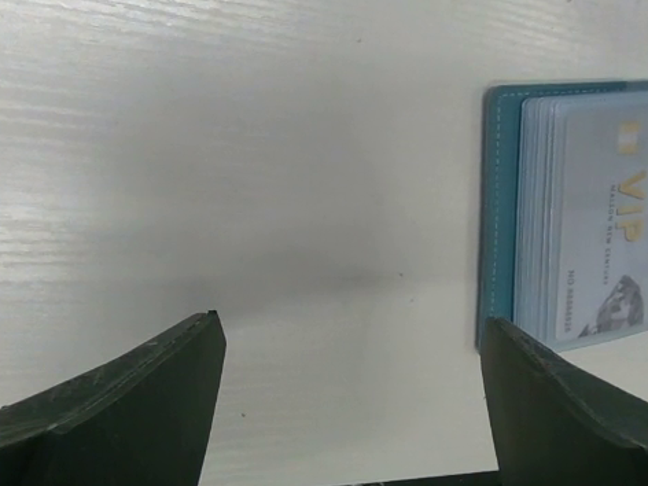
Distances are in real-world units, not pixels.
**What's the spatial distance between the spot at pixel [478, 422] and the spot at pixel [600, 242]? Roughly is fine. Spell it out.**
Eighty-nine millimetres

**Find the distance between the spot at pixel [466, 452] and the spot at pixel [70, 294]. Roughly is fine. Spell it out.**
One hundred sixty-six millimetres

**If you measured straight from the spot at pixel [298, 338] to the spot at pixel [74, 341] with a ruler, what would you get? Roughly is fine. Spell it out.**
Seventy-two millimetres

